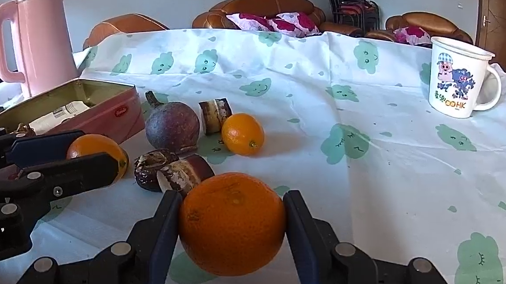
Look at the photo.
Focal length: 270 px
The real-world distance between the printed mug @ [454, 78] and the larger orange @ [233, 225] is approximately 346 millimetres.
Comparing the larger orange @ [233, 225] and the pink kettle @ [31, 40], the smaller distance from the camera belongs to the larger orange.
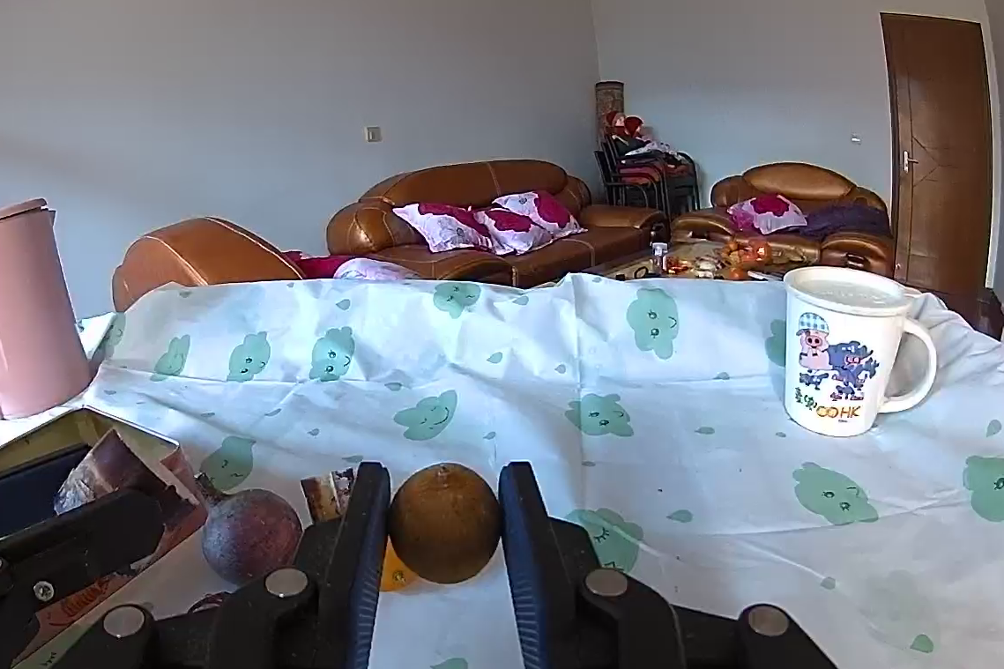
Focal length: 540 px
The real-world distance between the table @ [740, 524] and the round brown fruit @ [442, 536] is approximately 204 millimetres.
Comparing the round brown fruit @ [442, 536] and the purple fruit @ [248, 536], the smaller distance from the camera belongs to the round brown fruit.
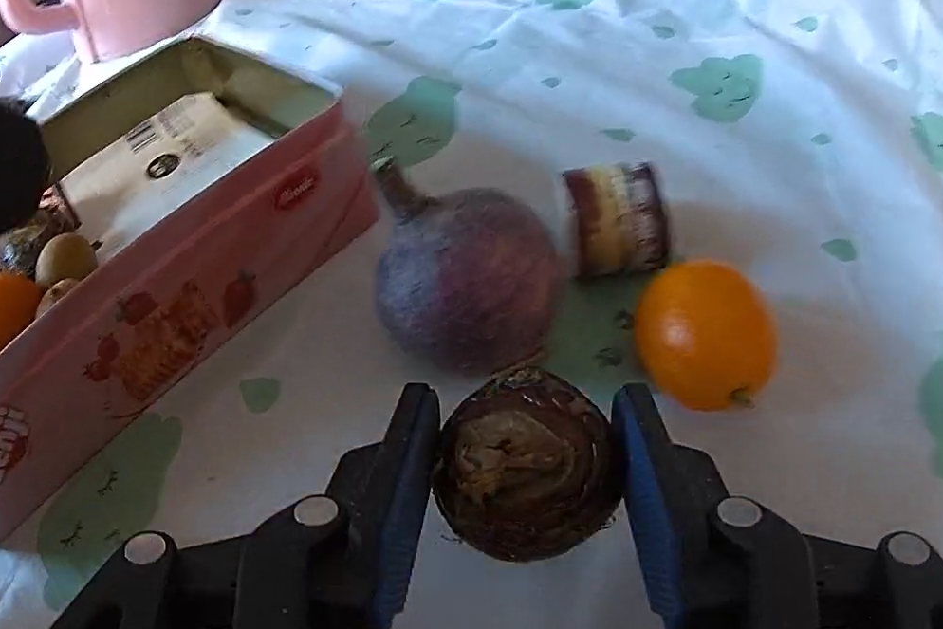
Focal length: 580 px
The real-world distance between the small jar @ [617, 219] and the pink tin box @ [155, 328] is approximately 138 millimetres.
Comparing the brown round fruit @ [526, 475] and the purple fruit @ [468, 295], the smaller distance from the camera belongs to the brown round fruit.
